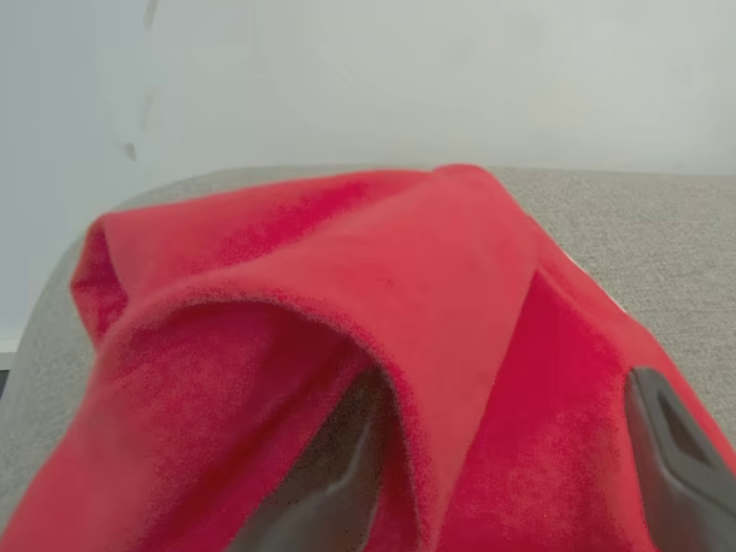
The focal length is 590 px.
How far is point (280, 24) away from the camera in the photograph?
38.9 cm

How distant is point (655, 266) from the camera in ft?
0.647

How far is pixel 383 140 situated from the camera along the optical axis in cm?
43.3

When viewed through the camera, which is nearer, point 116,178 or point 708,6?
point 708,6

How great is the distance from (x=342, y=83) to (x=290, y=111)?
3.9 cm

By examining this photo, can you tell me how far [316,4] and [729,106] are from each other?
28.5 cm

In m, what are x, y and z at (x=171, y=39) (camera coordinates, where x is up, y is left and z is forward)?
(0.133, 0.107, 0.398)

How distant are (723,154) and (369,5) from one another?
27.8 centimetres

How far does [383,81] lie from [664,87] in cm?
19.0

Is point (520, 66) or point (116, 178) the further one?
point (116, 178)

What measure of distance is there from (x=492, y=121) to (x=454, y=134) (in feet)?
0.090

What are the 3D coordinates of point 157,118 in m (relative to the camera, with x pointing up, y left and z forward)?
(0.096, 0.127, 0.432)

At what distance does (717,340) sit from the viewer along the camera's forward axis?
16.9 cm

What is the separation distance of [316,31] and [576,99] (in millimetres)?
170

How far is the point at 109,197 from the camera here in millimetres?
471

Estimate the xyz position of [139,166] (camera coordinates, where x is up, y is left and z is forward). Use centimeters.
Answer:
(6.9, 14.6, 45.5)

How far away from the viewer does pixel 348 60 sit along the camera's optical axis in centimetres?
39.9

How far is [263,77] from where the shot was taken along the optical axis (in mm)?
411

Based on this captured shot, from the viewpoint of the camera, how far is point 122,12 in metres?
0.390

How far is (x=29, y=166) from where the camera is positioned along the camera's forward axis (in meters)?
0.458
